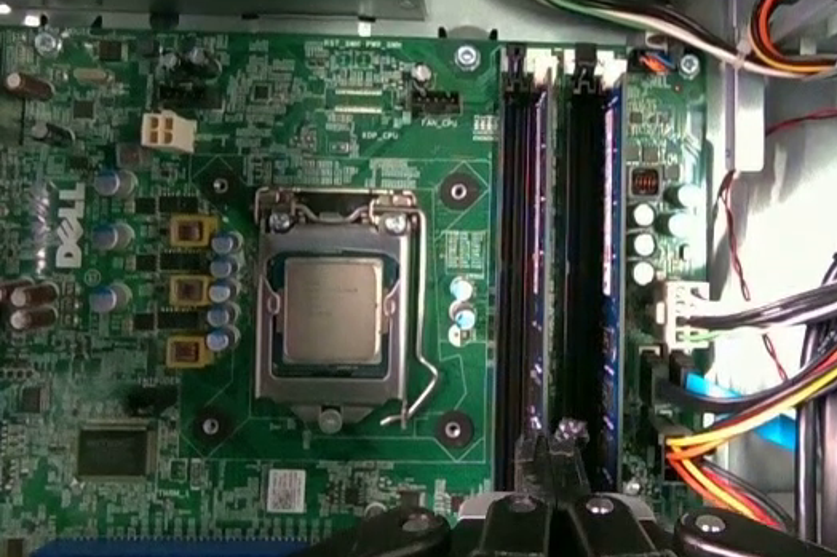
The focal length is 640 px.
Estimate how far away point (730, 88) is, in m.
0.215
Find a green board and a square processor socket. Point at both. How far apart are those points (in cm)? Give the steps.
Green board: pixel (299, 110), depth: about 20.1 cm
Square processor socket: pixel (331, 292), depth: about 19.3 cm
Gap in the image plane: about 5.8 cm
Depth gap = 20.1 - 19.3 = 0.8 cm
Straight-line distance = sqrt(gap in the image plane^2 + depth gap^2) = sqrt(5.8^2 + 0.8^2) = 5.9 cm
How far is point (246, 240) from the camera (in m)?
0.197
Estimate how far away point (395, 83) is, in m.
0.203
